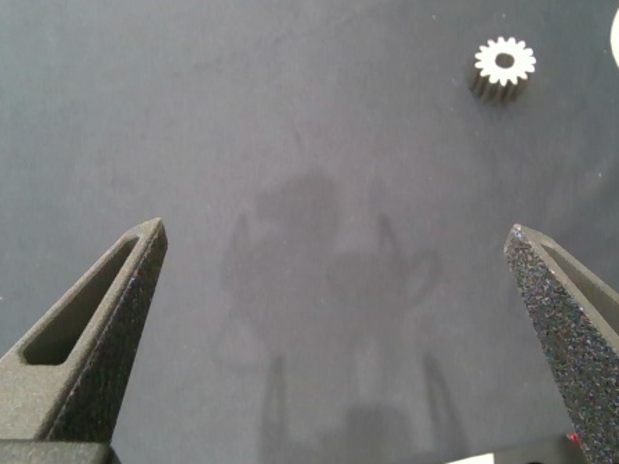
how wide the gear is?
Options: 2.4 cm | 4.2 cm

4.2 cm

